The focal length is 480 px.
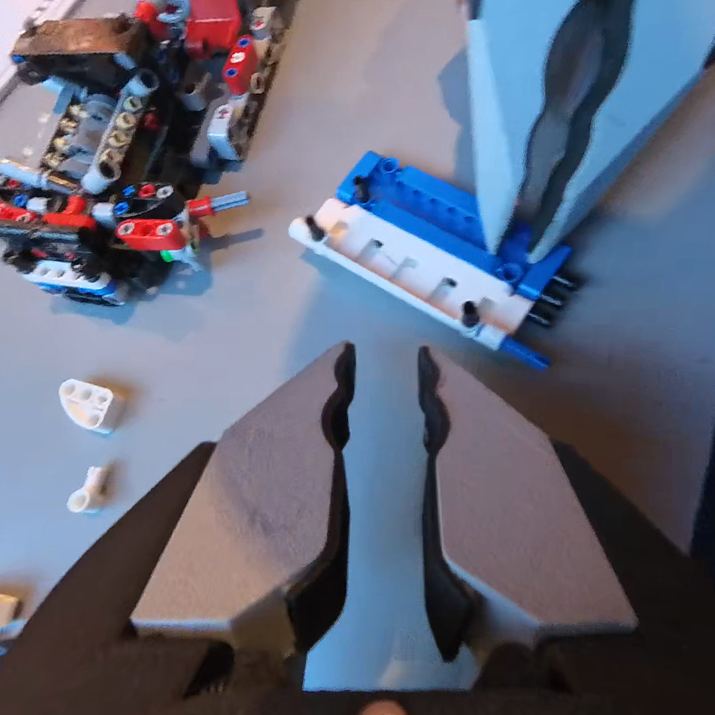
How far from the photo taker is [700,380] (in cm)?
14.2

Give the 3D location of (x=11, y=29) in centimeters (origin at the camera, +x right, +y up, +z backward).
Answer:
(-18.8, 17.8, -29.5)

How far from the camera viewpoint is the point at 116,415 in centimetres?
18.8

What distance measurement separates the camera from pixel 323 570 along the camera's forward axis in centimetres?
6.9

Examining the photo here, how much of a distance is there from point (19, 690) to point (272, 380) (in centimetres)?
12.7

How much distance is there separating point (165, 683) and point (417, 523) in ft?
0.337

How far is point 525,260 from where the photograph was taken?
16.6cm

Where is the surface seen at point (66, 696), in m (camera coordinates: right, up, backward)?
(-0.034, -0.040, -0.056)

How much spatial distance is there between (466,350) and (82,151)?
0.540 feet

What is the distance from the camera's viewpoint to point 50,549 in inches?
6.99

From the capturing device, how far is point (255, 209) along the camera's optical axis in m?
0.211

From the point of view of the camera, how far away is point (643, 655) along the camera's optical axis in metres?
0.055

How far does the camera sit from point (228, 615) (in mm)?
63

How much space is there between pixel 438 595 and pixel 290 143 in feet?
0.653

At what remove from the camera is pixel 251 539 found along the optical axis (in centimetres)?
7.4

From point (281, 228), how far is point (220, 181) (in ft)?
0.133

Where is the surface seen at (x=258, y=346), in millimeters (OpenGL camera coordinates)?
(-36, 3, -187)
